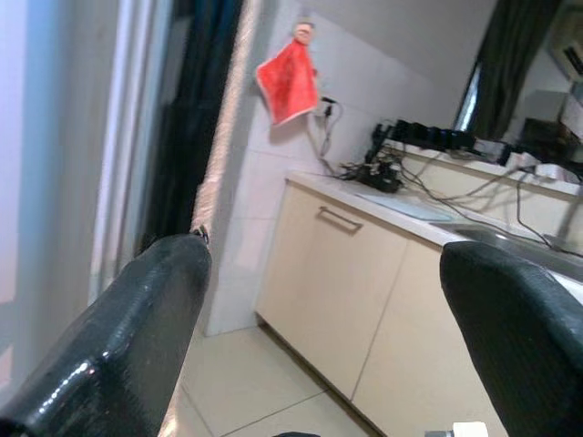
**Question:** What depth does the camera see the point at (151, 352) at in centimeters? Return JSON.
**Answer:** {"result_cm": 6.6}

**Question:** I'm wondering how far the point at (146, 260) is from the point at (462, 286). I need it in centimeters. Return JSON.
**Answer:** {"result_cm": 7.5}

**Question:** Depth of the point at (473, 345) from the viewer in centimeters? Return JSON.
**Answer:** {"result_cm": 8.9}

**Question:** Answer this for the image: the point at (146, 260) closer to the camera than the point at (306, 20)? Return JSON.
**Answer:** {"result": true}

**Question:** In this picture, how far from the camera is the point at (513, 261) in centimeters? Return JSON.
**Answer:** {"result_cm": 8.0}

**Question:** Depth of the point at (415, 240) from the viewer in centimeters? Return JSON.
**Answer:** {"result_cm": 96.0}

